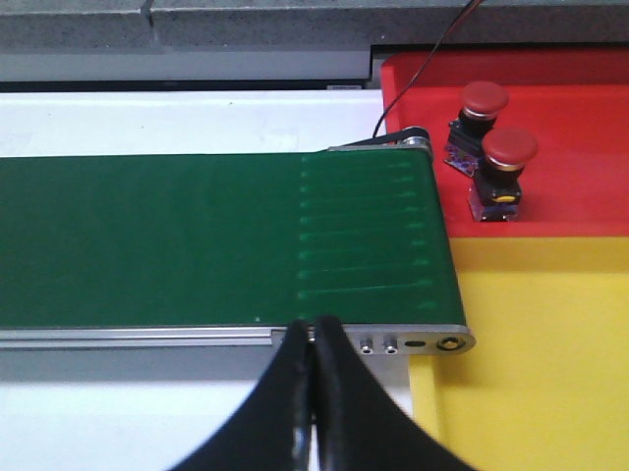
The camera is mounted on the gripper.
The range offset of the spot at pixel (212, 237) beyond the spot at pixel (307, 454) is 25.4 cm.
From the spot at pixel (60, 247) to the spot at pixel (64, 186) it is 5.8 cm.
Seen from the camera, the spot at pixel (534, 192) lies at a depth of 42.5 cm.
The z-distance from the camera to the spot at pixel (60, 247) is 32.0 cm.
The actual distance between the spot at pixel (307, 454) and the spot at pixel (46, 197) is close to 34.5 cm.
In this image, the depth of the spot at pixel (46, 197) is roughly 35.0 cm.
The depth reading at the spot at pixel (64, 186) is 35.6 cm.
